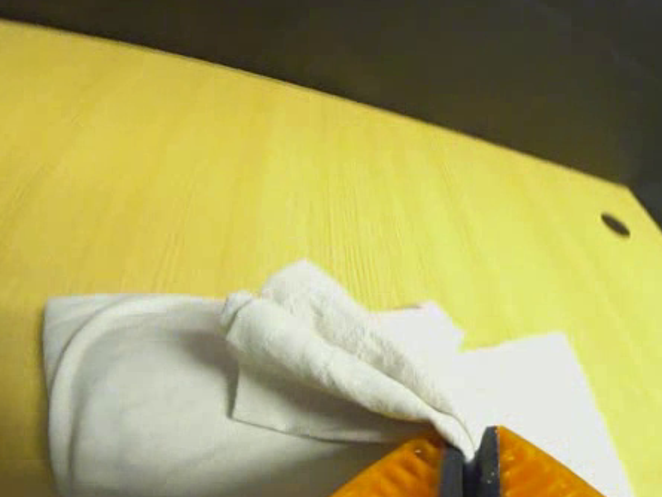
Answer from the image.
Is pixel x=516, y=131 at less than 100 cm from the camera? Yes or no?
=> Yes
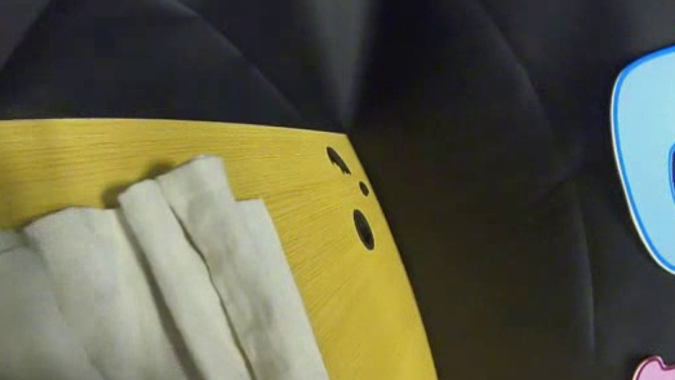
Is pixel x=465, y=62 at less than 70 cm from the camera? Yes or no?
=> Yes
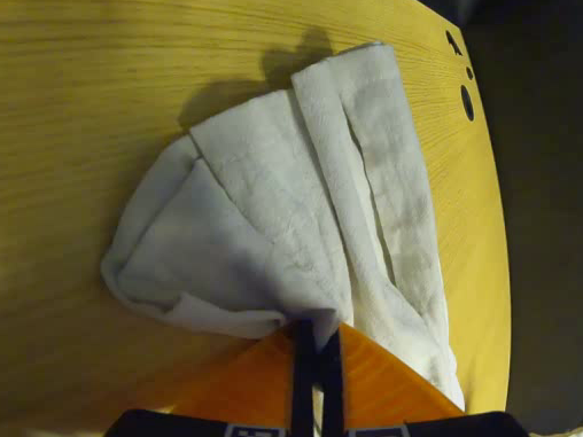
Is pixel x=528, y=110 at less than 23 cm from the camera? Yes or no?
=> No
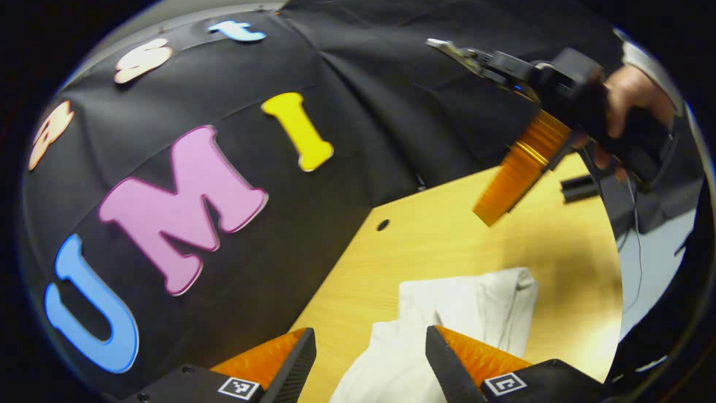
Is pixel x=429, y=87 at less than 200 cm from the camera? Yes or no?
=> Yes
